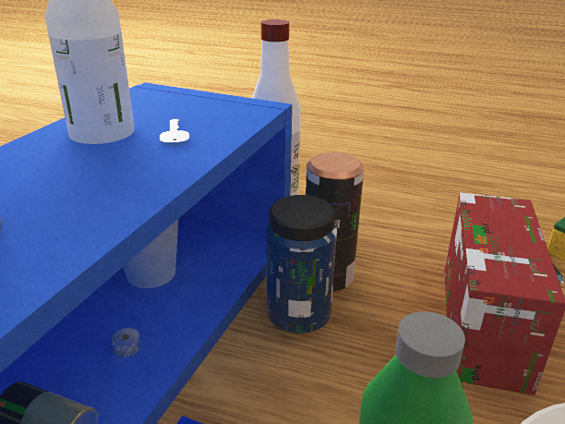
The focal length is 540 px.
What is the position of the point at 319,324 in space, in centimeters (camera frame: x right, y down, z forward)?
(3.4, 10.2, 48.8)

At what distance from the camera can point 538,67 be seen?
4.233 ft

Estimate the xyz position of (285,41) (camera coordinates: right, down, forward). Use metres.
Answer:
(0.003, -0.179, 0.568)

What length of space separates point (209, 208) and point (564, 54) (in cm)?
120.2

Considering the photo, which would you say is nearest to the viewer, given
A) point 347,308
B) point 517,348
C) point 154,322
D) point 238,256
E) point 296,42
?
point 517,348

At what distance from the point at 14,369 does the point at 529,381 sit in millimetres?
409

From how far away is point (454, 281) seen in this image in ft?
1.60

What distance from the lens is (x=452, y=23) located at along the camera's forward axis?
174.3cm

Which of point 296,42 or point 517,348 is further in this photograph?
point 296,42

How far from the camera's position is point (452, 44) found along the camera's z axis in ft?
4.88

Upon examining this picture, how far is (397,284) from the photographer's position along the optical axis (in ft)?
1.83

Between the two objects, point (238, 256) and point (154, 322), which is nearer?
point (154, 322)

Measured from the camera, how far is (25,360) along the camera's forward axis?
439 millimetres

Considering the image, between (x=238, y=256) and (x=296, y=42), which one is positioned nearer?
(x=238, y=256)

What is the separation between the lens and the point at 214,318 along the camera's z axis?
0.48 meters

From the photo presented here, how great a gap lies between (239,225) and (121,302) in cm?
16.4

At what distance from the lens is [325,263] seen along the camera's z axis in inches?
17.96

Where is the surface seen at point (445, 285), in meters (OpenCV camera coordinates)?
(0.167, 0.076, 0.553)

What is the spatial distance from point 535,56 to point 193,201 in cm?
128.2

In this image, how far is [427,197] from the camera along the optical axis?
0.72 meters

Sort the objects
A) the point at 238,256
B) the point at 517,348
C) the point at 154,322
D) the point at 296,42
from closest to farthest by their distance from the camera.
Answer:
the point at 517,348, the point at 154,322, the point at 238,256, the point at 296,42

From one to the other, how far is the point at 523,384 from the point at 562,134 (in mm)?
631

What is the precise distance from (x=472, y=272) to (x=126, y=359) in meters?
0.28
